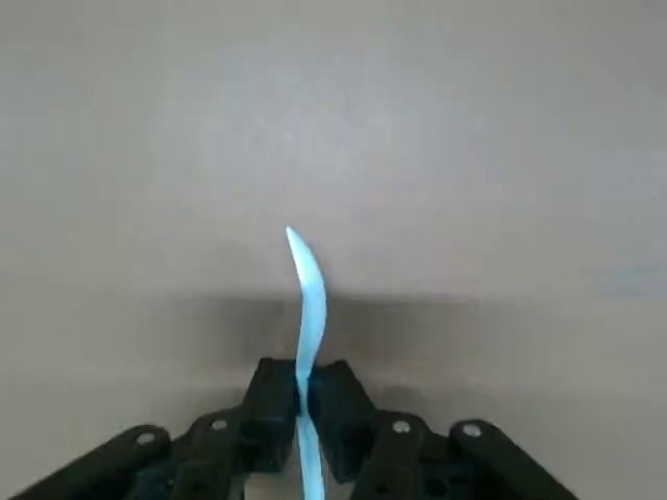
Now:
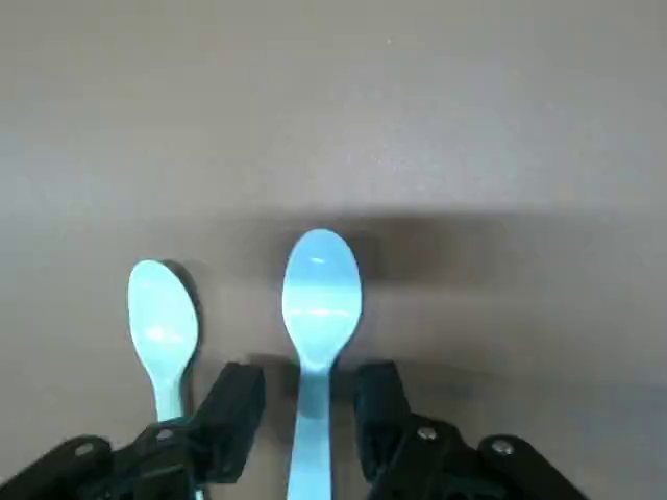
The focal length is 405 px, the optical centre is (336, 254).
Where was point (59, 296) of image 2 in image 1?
out of view
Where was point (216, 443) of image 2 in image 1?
on the gripper
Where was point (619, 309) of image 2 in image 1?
out of view
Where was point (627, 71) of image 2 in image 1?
out of view
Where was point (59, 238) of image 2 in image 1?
out of view
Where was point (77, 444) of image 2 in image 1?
on the gripper
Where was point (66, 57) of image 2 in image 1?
out of view
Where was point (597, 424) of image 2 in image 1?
out of view
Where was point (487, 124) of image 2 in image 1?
out of view
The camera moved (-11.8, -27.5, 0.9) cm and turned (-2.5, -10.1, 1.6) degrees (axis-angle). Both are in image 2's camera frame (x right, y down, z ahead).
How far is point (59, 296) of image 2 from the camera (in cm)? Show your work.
In image 1: out of view, so can't triangulate
Estimated depth ≈ 19.5 cm
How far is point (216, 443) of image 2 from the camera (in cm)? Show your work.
In image 1: it moves with the camera, so can't triangulate
Estimated depth ≈ 10.6 cm
